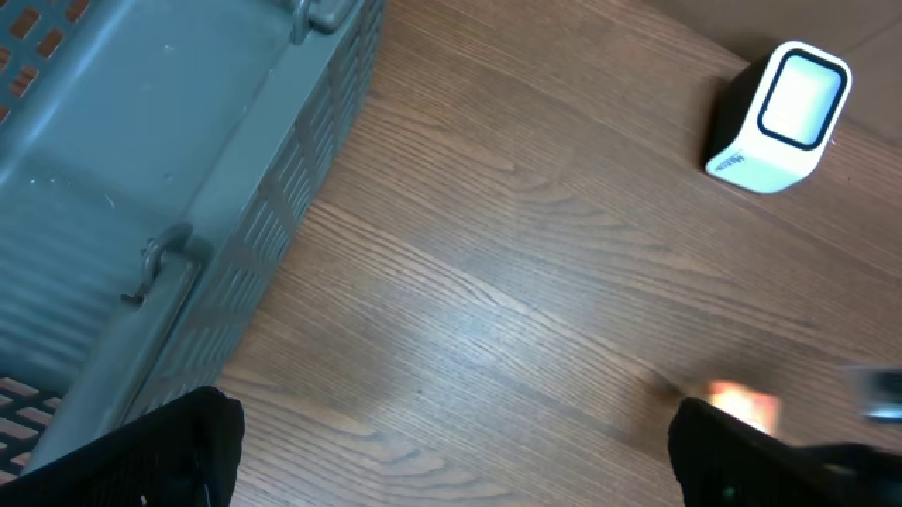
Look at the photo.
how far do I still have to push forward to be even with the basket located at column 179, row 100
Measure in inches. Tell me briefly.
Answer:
About 13.8 in.
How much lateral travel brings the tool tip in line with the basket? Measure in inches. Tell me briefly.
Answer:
Maybe 9.6 in left.
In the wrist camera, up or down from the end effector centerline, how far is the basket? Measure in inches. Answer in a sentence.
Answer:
Moving 0.7 in up aligns it.
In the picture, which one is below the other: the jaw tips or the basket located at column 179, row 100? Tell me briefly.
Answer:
In the picture, the jaw tips are below the basket located at column 179, row 100.
